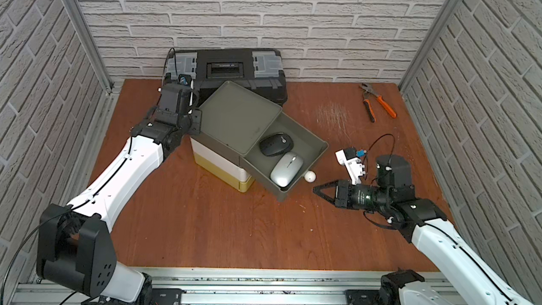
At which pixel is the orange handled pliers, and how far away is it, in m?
(366, 97), 1.197 m
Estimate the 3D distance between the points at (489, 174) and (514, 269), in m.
0.231
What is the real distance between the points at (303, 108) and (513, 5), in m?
0.643
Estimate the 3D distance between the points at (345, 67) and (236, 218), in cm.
71.1
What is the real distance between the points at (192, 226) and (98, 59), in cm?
70.5
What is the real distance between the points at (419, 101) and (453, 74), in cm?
20.7
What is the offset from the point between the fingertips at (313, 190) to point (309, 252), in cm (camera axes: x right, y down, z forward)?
0.3, 17.9, 5.4
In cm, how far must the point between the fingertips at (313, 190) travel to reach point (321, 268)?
21.6
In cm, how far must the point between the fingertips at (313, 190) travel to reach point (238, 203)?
24.7
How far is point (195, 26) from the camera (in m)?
1.068
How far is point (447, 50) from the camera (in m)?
1.015
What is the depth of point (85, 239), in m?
0.418
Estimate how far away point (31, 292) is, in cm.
78.5
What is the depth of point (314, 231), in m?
0.876
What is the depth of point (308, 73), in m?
1.227
